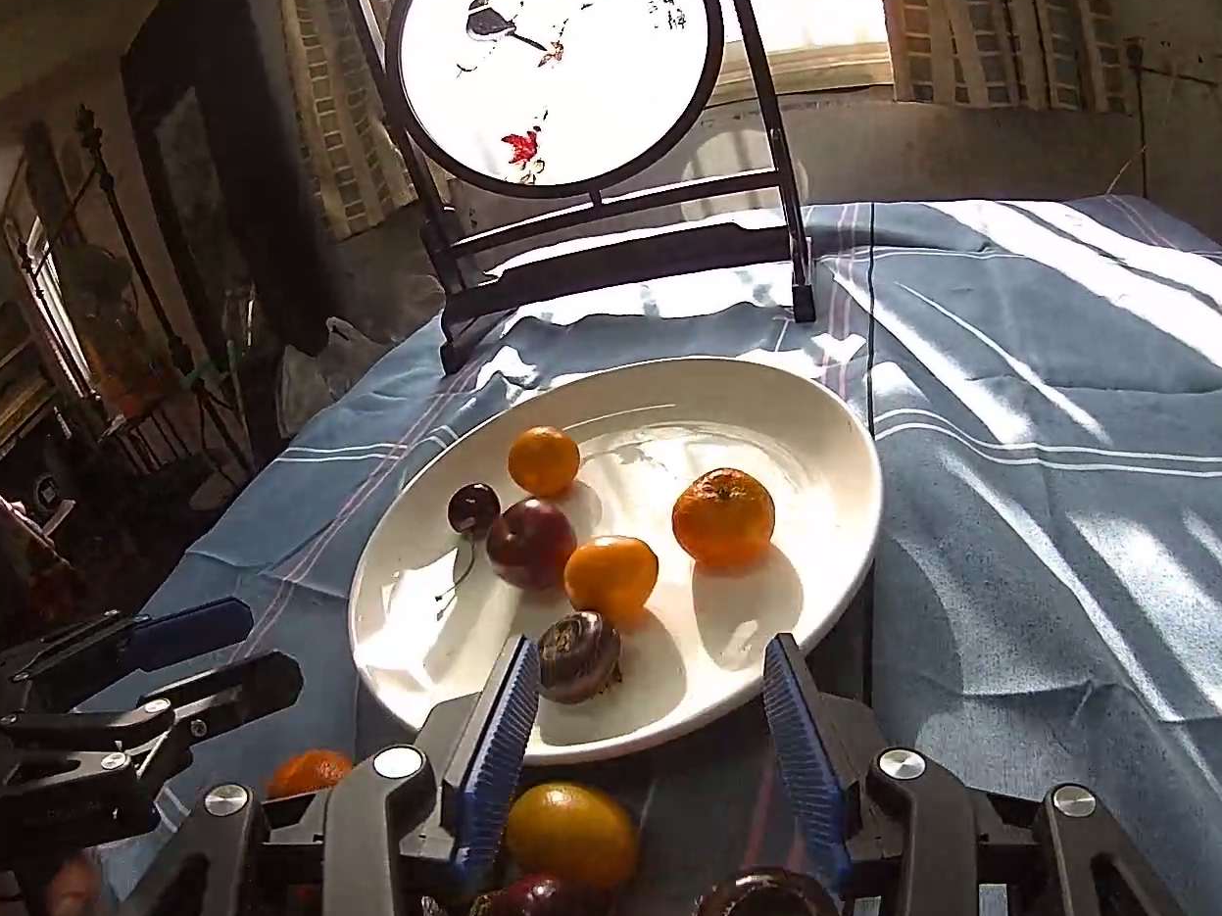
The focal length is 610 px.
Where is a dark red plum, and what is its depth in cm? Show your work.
Position in the image: (530, 542)
Edges: (516, 586), (544, 502)
Size in pixels = √((544 - 516)² + (586 - 502)²) = 89 px
Actual size ≈ 4.0 cm
Depth = focal length × actual size / size in pixels = 610 × 4.0 / 89 = 27.4 cm
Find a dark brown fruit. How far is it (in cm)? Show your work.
Position in the image: (580, 654)
Edges: (579, 611), (581, 701)
Size in pixels = √((581 - 579)² + (701 - 611)²) = 90 px
Actual size ≈ 3.3 cm
Depth = focal length × actual size / size in pixels = 610 × 3.3 / 90 = 22.4 cm
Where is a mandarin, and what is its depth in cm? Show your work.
Position in the image: (721, 516)
Edges: (693, 481), (758, 560)
Size in pixels = √((758 - 693)² + (560 - 481)²) = 102 px
Actual size ≈ 4.3 cm
Depth = focal length × actual size / size in pixels = 610 × 4.3 / 102 = 25.7 cm
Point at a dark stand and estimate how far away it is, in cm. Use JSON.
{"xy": [562, 35], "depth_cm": 40.3}
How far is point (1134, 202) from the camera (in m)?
0.490
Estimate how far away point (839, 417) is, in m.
0.275
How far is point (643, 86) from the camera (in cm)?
42.9
